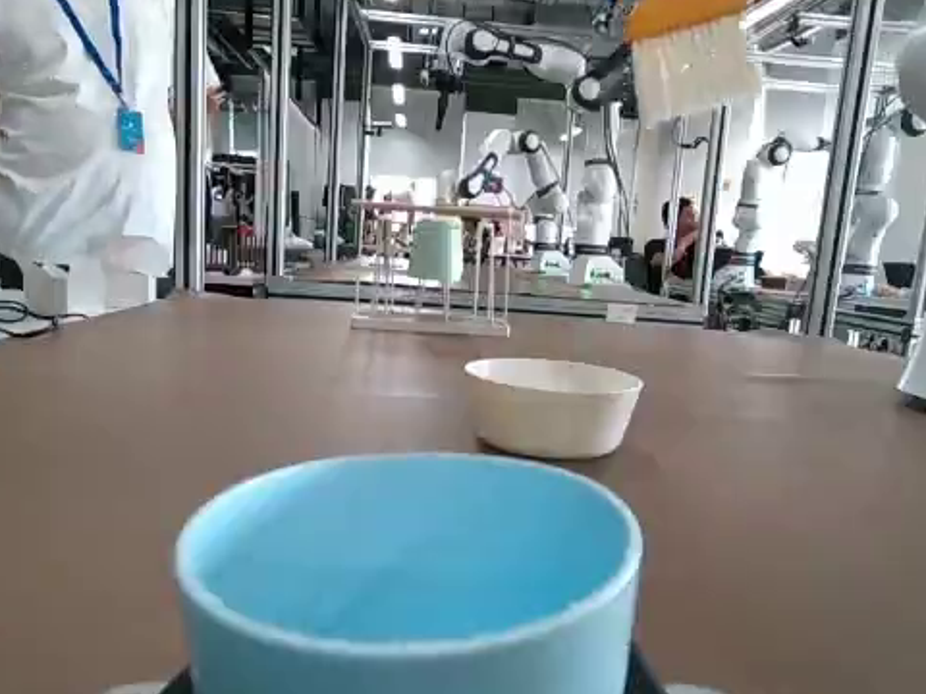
depth of the light-blue cup = 15 centimetres.
